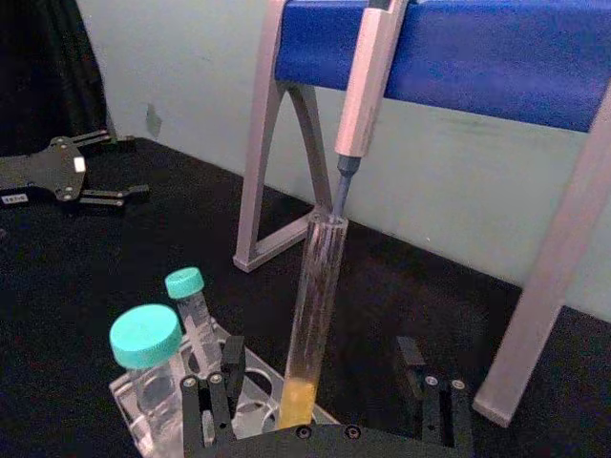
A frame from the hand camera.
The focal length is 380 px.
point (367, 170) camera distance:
48.1 cm
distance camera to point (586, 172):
21.1 cm
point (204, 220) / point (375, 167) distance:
24.6 cm
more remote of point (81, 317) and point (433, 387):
point (81, 317)
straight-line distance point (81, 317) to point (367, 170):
36.1 cm
